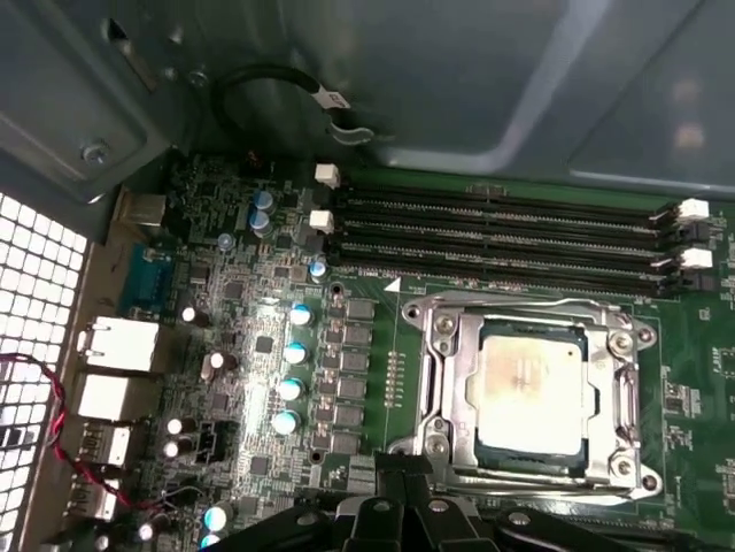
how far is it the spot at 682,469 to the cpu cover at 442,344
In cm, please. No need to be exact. approx. 10cm
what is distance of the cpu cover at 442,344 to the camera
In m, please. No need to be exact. approx. 0.18m
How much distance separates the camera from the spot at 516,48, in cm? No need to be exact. approx. 13cm
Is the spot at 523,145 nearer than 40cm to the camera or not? yep
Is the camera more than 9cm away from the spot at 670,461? yep
